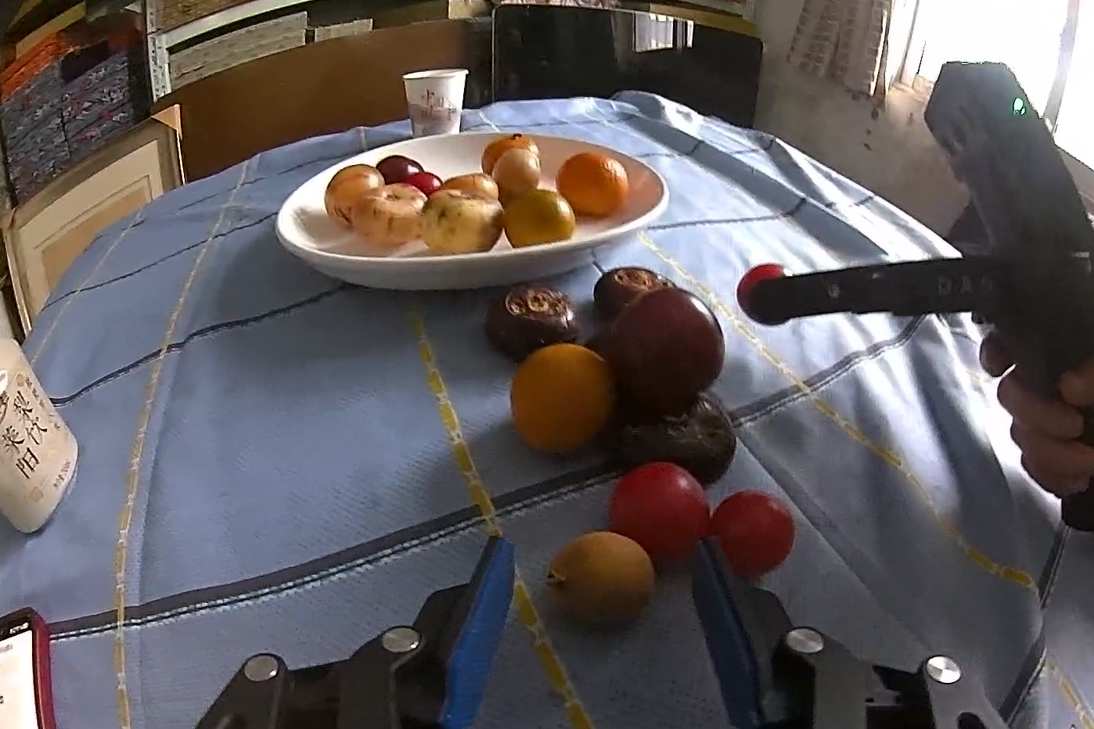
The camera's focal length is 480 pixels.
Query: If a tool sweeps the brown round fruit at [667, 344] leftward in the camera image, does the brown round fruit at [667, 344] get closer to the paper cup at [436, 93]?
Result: yes
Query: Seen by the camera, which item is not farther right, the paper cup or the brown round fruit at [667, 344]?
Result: the paper cup
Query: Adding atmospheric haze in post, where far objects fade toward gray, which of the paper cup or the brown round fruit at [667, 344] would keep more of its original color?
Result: the brown round fruit
